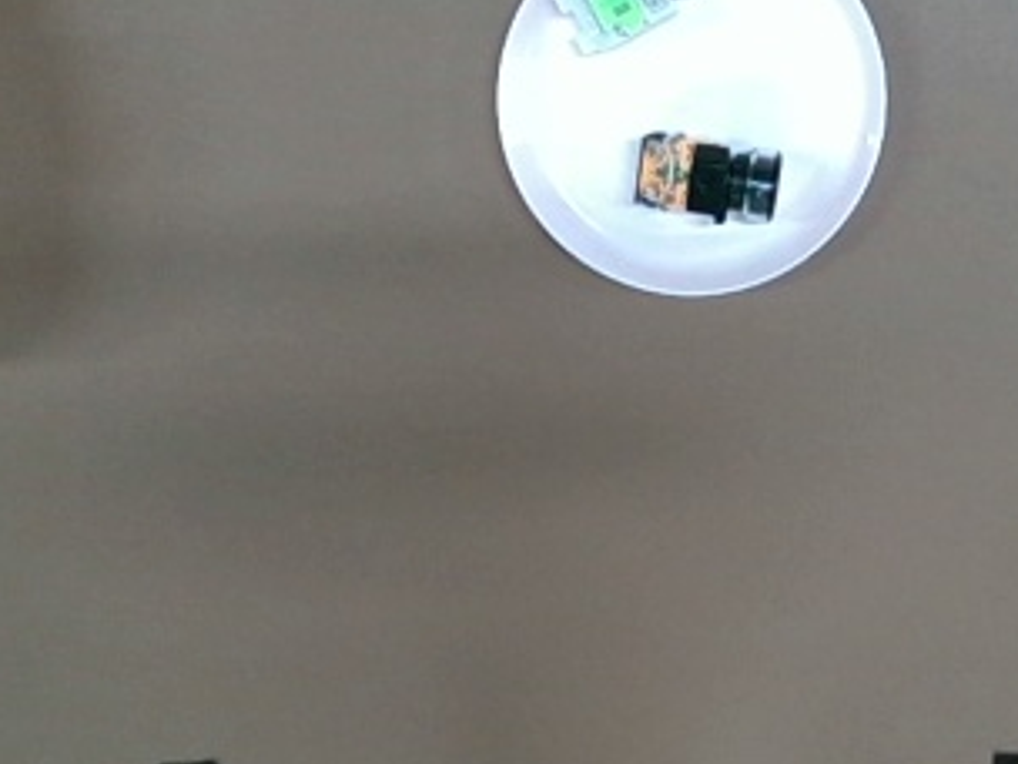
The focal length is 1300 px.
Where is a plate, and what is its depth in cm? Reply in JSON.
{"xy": [805, 41], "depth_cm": 62.2}
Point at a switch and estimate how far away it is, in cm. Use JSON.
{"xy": [711, 182], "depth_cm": 61.5}
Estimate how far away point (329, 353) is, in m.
0.667
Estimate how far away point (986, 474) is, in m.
0.665
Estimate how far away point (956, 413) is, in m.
0.659
